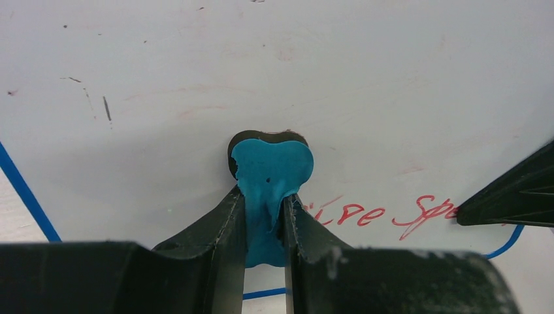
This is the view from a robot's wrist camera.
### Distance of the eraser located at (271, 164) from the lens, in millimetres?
121 mm

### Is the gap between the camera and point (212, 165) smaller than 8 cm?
Nope

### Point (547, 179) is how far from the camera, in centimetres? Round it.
16 cm

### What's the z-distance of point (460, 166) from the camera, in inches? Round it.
7 in

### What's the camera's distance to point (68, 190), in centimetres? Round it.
14 cm

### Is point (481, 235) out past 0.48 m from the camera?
Nope

